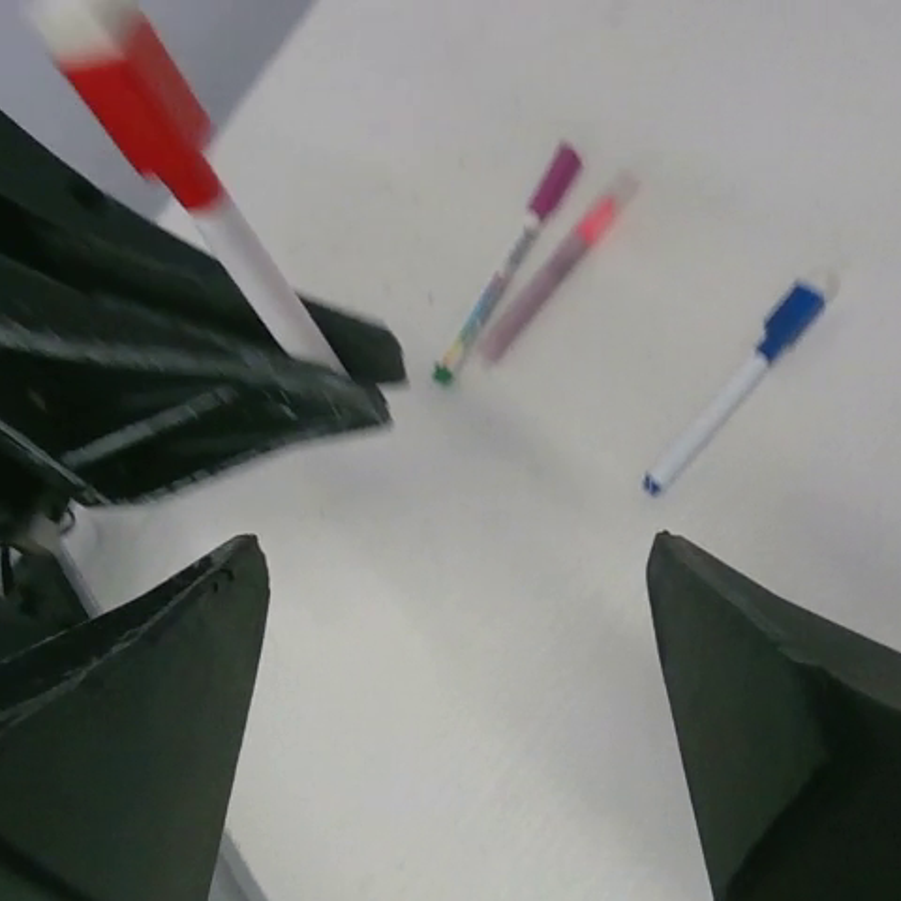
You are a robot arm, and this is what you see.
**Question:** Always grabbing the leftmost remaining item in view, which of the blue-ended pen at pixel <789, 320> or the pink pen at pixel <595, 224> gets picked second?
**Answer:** the blue-ended pen

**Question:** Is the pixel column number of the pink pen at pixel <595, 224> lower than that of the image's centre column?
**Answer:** no

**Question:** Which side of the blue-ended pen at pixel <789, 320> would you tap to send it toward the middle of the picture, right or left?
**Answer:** right

